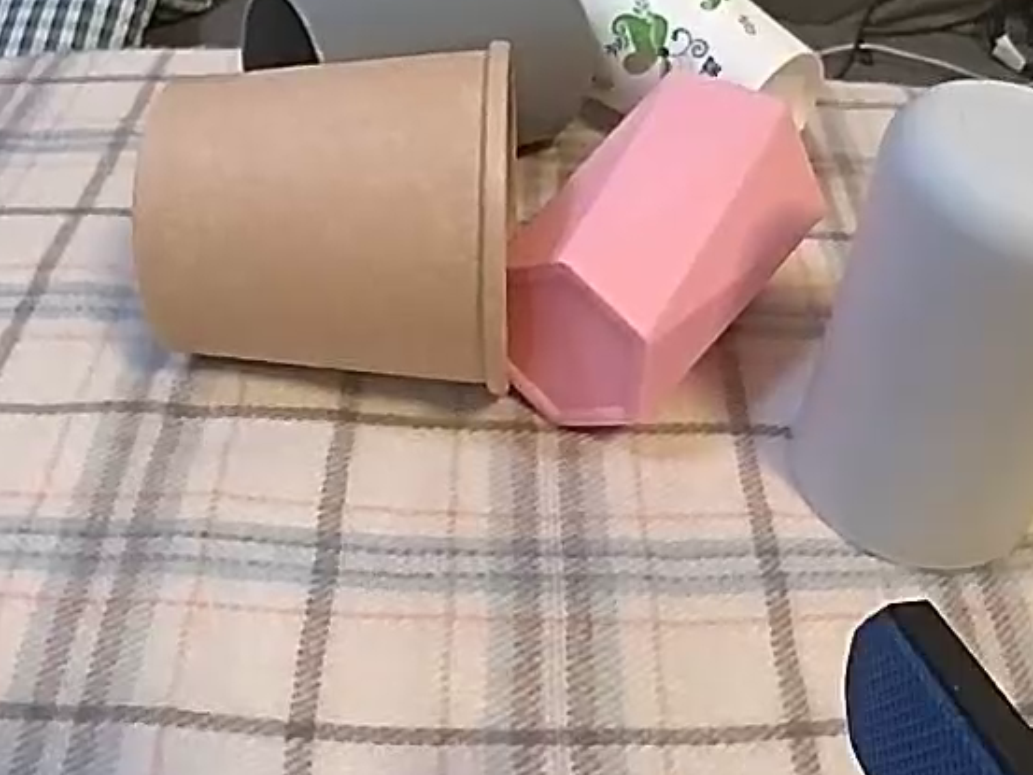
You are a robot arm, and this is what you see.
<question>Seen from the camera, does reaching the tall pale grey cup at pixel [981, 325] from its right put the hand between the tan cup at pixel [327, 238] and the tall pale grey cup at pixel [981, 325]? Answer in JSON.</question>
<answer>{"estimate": "no"}</answer>
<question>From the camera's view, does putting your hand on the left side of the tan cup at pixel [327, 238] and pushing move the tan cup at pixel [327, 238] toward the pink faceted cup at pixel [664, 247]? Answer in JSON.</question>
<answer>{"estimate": "yes"}</answer>
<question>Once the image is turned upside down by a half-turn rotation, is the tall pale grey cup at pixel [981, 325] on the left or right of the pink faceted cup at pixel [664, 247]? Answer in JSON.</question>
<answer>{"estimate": "left"}</answer>
